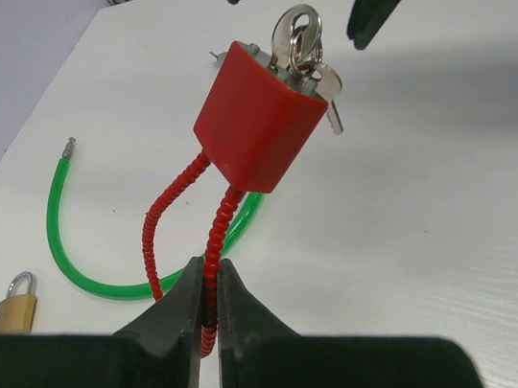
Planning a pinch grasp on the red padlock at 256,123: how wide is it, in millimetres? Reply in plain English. To grasp the red padlock at 256,123, the gripper must open about 31 mm.
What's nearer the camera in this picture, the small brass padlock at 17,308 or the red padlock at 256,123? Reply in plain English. Comparing how far the small brass padlock at 17,308 and the red padlock at 256,123 are from the camera, the nearer is the red padlock.
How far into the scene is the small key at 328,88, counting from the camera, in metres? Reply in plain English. The distance between the lens and the small key at 328,88 is 0.096 m.
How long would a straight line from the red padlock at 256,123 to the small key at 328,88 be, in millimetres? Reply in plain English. The vector from the red padlock at 256,123 to the small key at 328,88 has a length of 22 mm.
